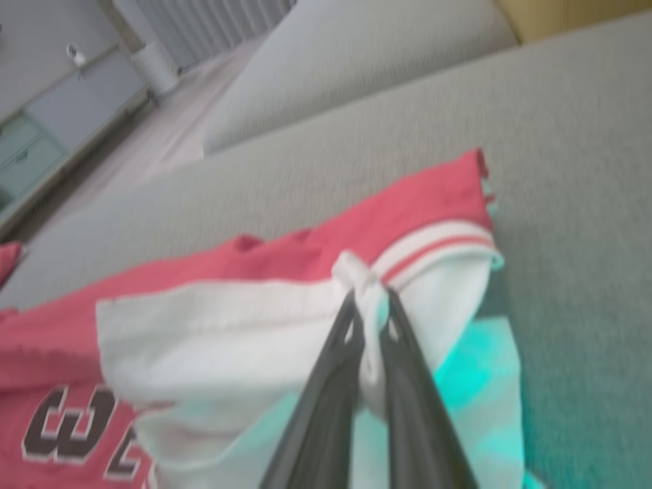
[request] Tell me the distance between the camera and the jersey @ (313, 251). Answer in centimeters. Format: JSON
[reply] {"estimate_cm": 16.5}
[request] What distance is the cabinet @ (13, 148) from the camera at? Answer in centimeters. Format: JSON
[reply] {"estimate_cm": 201.3}
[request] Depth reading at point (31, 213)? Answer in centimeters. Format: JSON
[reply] {"estimate_cm": 231.8}
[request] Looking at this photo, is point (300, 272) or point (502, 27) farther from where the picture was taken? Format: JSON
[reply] {"estimate": "point (502, 27)"}
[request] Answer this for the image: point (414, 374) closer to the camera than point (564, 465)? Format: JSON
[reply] {"estimate": true}
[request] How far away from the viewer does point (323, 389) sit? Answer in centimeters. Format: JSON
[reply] {"estimate_cm": 6.8}
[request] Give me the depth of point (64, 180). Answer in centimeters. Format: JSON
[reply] {"estimate_cm": 252.4}
